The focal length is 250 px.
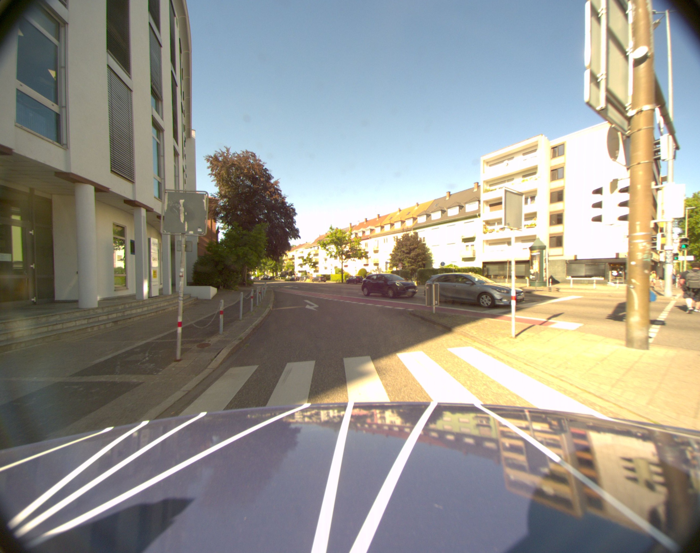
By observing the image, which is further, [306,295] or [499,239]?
[499,239]

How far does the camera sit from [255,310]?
1149 centimetres

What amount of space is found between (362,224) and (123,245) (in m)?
62.7

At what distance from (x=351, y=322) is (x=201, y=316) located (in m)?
6.09

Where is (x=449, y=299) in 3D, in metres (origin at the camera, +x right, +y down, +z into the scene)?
(4.50, 0.93, 11.31)

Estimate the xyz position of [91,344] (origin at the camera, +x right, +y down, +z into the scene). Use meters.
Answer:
(-6.10, 1.52, 5.77)

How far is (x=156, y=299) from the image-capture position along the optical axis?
411 inches

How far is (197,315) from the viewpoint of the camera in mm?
9789

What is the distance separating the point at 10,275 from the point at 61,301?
1.62m

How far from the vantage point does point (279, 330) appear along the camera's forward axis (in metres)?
7.86

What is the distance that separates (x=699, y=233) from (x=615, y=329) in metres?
84.7

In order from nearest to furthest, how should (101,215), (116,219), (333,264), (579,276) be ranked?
(101,215) < (116,219) < (579,276) < (333,264)

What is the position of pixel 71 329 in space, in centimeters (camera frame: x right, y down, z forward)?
(-689, 123, 606)

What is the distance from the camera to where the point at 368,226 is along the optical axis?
65.1m

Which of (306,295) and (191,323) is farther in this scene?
(306,295)

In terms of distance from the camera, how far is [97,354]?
5065 mm

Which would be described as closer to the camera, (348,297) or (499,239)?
(348,297)

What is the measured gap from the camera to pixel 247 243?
78.1 feet

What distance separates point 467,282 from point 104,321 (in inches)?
528

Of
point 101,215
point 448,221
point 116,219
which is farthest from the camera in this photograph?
point 448,221

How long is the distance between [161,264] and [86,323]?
5618 mm

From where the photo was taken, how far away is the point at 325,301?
15.5m

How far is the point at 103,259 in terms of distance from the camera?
9.21 m
